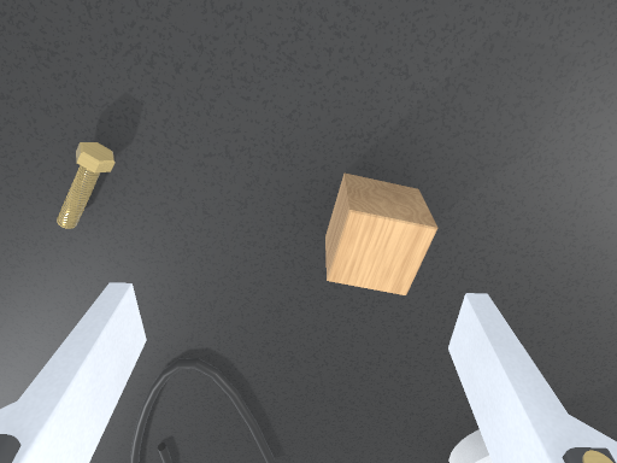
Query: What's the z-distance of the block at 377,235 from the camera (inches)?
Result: 5.6 inches
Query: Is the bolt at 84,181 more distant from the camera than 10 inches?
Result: no
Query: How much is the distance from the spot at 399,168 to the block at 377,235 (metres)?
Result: 0.037 metres
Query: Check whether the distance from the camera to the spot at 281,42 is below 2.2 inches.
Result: no
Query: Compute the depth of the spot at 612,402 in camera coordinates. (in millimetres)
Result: 243 millimetres
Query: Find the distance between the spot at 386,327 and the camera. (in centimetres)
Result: 21.3 centimetres
